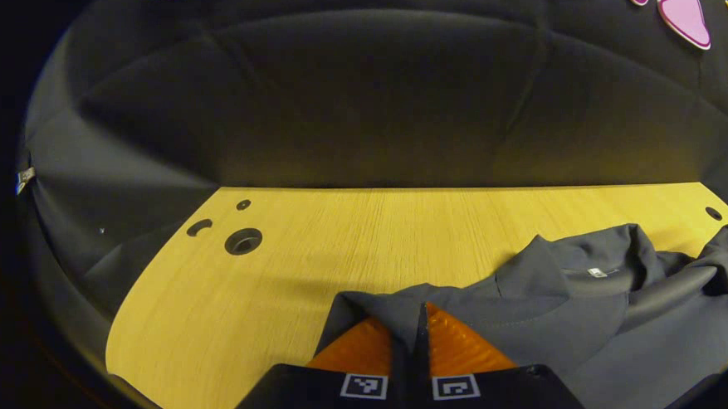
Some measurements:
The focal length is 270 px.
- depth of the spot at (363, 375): 2.8 in
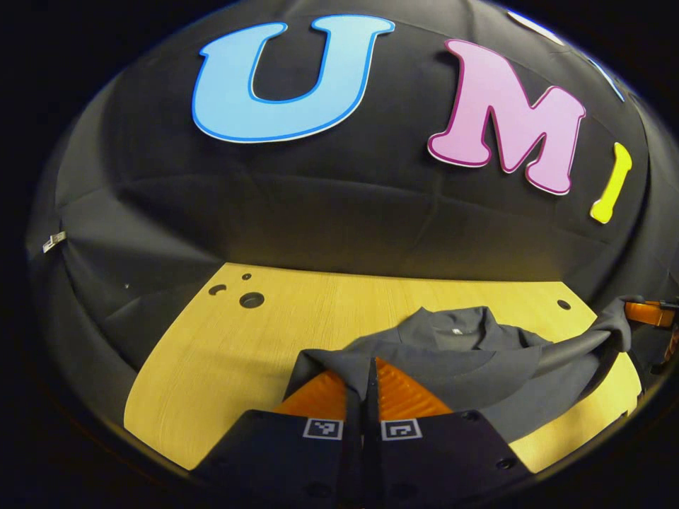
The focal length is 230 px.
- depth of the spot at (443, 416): 2.3 in
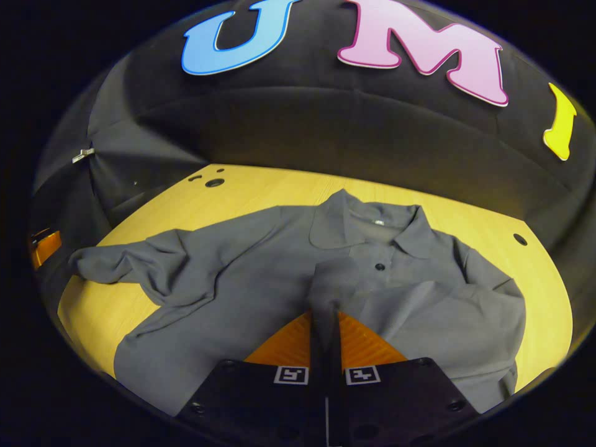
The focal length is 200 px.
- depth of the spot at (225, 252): 10.9 in
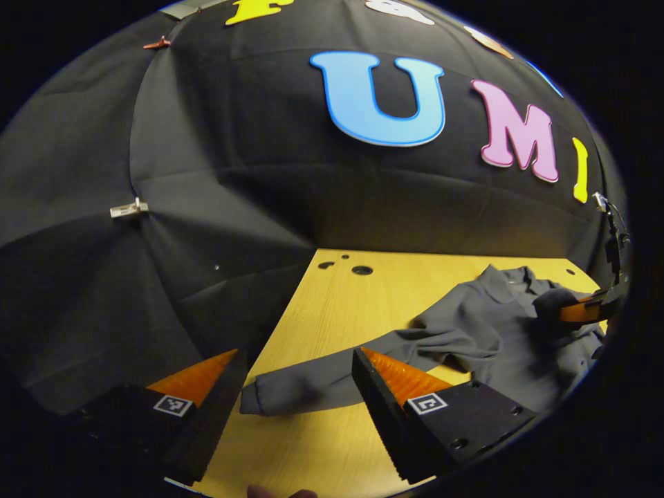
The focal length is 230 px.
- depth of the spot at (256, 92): 15.3 in
